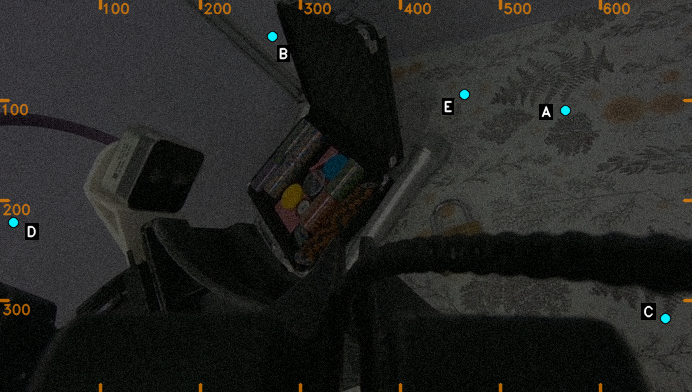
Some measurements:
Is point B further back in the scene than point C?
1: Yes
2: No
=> 1
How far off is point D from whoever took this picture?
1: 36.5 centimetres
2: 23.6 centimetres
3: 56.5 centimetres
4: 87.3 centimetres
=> 3
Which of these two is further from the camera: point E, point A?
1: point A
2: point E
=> 2
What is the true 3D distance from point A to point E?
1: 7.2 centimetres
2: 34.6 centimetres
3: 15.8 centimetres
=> 3
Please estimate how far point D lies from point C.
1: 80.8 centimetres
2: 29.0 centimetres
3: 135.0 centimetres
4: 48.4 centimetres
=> 1
